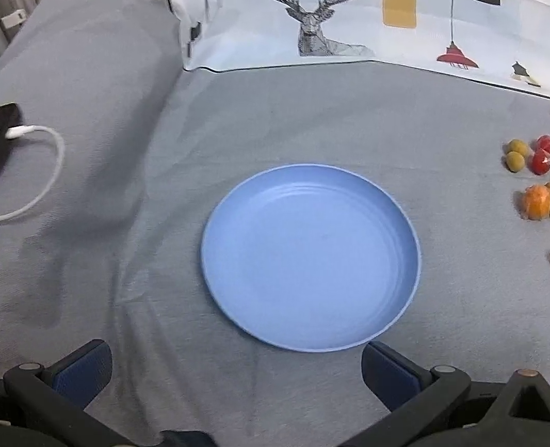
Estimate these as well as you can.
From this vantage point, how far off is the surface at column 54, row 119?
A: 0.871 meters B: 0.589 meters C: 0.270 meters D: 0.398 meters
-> C
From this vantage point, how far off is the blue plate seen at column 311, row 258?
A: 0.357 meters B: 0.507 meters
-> A
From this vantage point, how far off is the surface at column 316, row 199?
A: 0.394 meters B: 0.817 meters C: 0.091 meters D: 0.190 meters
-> A
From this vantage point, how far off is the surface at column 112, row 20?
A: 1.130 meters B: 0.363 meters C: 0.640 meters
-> B
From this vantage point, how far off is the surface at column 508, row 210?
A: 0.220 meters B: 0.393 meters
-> B
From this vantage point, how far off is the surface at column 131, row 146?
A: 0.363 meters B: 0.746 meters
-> A
